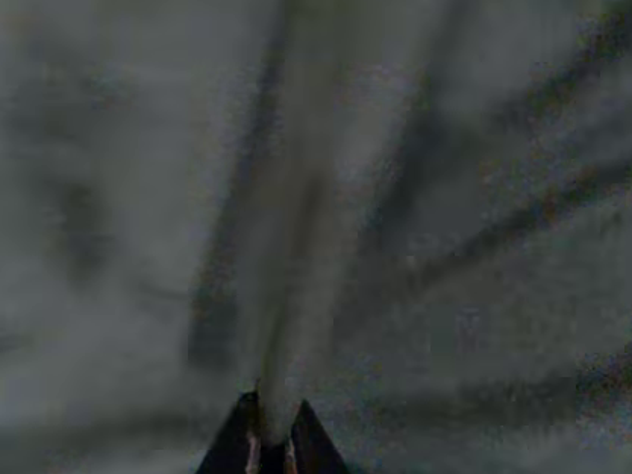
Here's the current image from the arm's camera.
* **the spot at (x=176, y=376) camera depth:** 16.2 centimeters
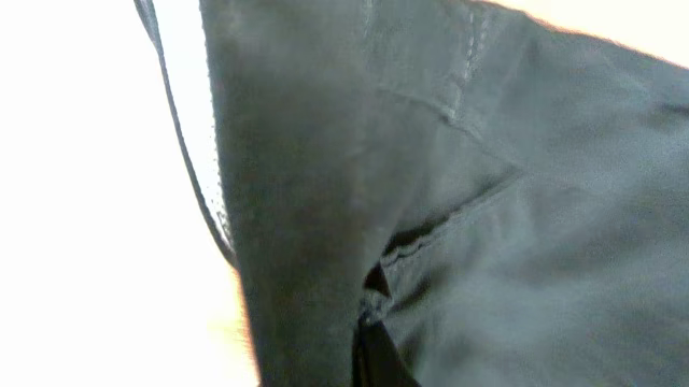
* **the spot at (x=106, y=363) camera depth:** 13.4 centimeters
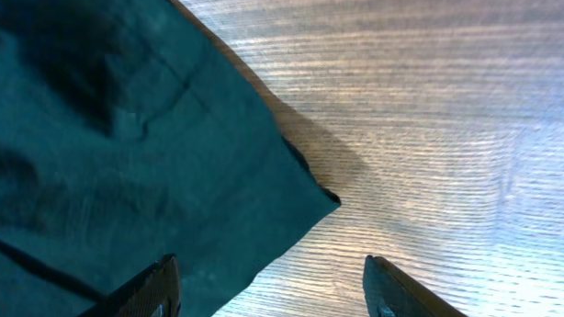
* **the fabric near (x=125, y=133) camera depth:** 17.6 centimeters
